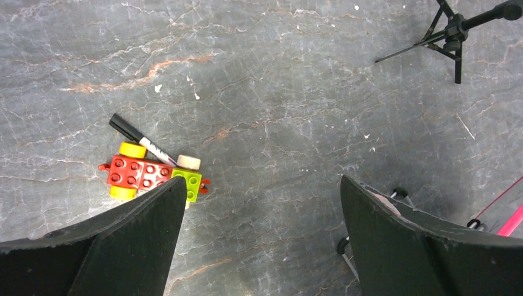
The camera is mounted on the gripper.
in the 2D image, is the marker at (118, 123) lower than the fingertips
No.
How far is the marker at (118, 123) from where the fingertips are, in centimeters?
approx 23.2 centimeters
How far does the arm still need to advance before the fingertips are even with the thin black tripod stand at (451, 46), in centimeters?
Something like 29.3 centimeters.
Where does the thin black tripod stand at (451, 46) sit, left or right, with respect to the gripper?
Right, no doubt.
